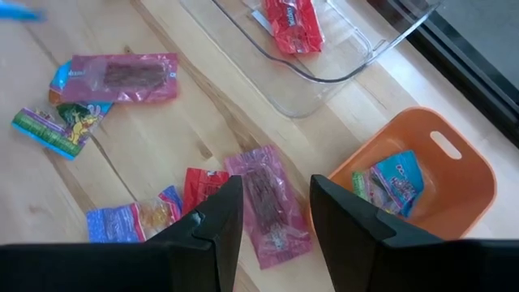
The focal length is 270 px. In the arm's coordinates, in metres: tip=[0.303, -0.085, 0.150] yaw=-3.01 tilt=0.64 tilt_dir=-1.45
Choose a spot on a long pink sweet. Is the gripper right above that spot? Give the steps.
Long pink sweet: at (268, 203)
Spot straight below the gripper: (268, 208)
Offset right in the image: about 0.000 m
Offset up in the image: about 0.004 m
Image right, in the arm's axes = (cos(yaw), sin(yaw)) = (cos(-3.01), sin(-3.01)) = (-0.991, -0.131)
Image up, in the arm's axes = (-sin(yaw), cos(yaw)) = (0.131, -0.991)
Move = offset right * image right + offset up * image up = 0.000 * (-0.991, -0.131) + 0.004 * (0.131, -0.991) = (0.001, -0.004) m
Goal = tip + move = (0.303, -0.085) + (0.001, -0.004) = (0.304, -0.089) m
Length of the move = sqrt(0.001^2 + (-0.004)^2) = 0.004 m
Lined up (within 0.02 m)? 0.004 < 0.02, so yes
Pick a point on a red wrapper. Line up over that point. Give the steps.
Red wrapper: at (199, 188)
Spot straight below the gripper: (268, 208)
Offset right in the image: about -0.067 m
Offset up in the image: about 0.018 m
Image right, in the arm's axes = (cos(yaw), sin(yaw)) = (cos(-3.01), sin(-3.01)) = (-0.991, -0.131)
Image up, in the arm's axes = (-sin(yaw), cos(yaw)) = (0.131, -0.991)
Move = offset right * image right + offset up * image up = -0.067 * (-0.991, -0.131) + 0.018 * (0.131, -0.991) = (0.069, -0.009) m
Goal = tip + move = (0.303, -0.085) + (0.069, -0.009) = (0.372, -0.094) m
Length of the move = sqrt(0.069^2 + (-0.009)^2) = 0.070 m
Already lined up (within 0.02 m)? 0.070 >= 0.02, so no
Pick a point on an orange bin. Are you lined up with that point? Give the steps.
Orange bin: at (454, 154)
Spot straight below the gripper: (268, 208)
Offset right in the image: about 0.177 m
Offset up in the image: about 0.048 m
Image right, in the arm's axes = (cos(yaw), sin(yaw)) = (cos(-3.01), sin(-3.01)) = (-0.991, -0.131)
Image up, in the arm's axes = (-sin(yaw), cos(yaw)) = (0.131, -0.991)
Move = offset right * image right + offset up * image up = 0.177 * (-0.991, -0.131) + 0.048 * (0.131, -0.991) = (-0.169, -0.071) m
Goal = tip + move = (0.303, -0.085) + (-0.169, -0.071) = (0.134, -0.156) m
Length of the move = sqrt((-0.169)^2 + (-0.071)^2) = 0.183 m
Lined up (within 0.02 m)? 0.183 >= 0.02, so no
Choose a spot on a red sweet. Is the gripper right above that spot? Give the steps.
Red sweet: at (293, 23)
Spot straight below the gripper: (268, 208)
Offset right in the image: about 0.031 m
Offset up in the image: about 0.206 m
Image right, in the arm's axes = (cos(yaw), sin(yaw)) = (cos(-3.01), sin(-3.01)) = (-0.991, -0.131)
Image up, in the arm's axes = (-sin(yaw), cos(yaw)) = (0.131, -0.991)
Move = offset right * image right + offset up * image up = 0.031 * (-0.991, -0.131) + 0.206 * (0.131, -0.991) = (-0.004, -0.208) m
Goal = tip + move = (0.303, -0.085) + (-0.004, -0.208) = (0.299, -0.293) m
Length of the move = sqrt((-0.004)^2 + (-0.208)^2) = 0.208 m
Lined up (within 0.02 m)? 0.208 >= 0.02, so no
